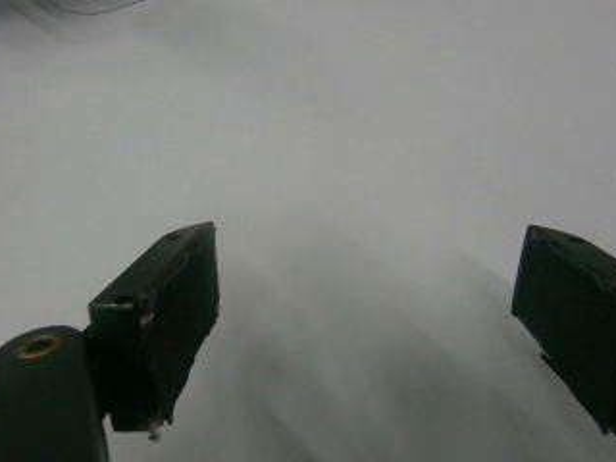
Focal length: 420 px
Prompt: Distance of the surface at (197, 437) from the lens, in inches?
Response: Close to 4.3 inches.

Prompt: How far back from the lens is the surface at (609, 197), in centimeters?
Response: Looks like 16.5 centimeters.

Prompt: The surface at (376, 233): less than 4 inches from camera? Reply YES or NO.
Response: NO

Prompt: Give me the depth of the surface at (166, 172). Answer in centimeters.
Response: Looks like 16.6 centimeters.

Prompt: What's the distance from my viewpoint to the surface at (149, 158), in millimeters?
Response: Depth: 171 millimeters.

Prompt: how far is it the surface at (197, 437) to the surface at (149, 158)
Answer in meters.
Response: Close to 0.109 meters.

